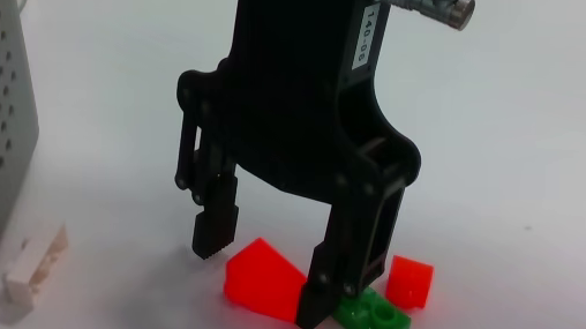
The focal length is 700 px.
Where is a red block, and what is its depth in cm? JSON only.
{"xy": [411, 277], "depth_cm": 27.3}
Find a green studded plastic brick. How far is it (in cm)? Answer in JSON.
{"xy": [370, 318], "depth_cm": 26.1}
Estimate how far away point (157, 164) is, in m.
0.340
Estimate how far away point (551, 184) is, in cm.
33.0
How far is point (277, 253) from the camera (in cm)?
27.9
